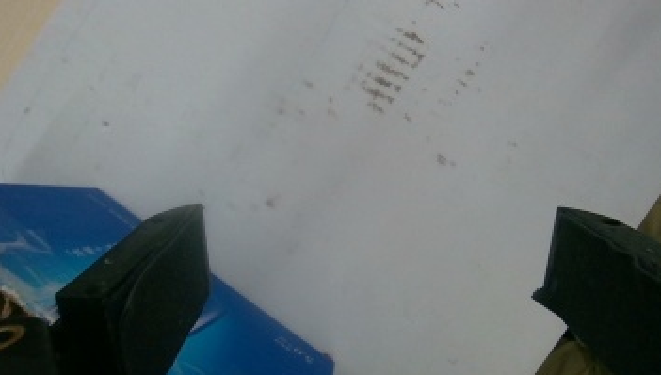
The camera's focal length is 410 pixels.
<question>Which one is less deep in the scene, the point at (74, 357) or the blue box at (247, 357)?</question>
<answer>point at (74, 357)</answer>
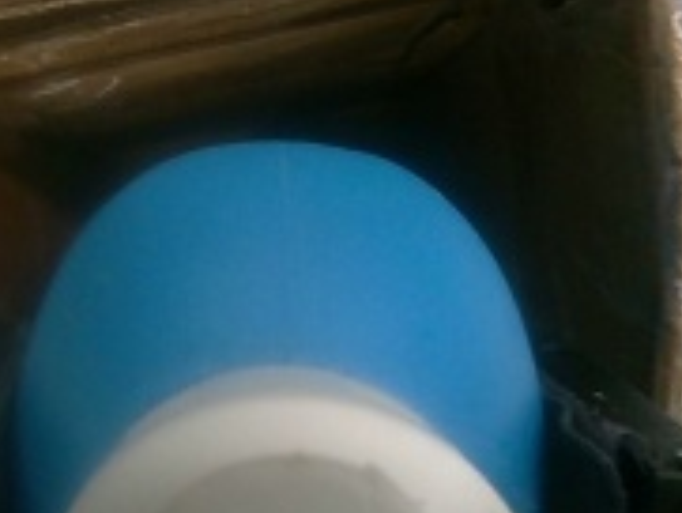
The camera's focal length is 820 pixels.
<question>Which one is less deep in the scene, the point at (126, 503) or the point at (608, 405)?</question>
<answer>point at (126, 503)</answer>
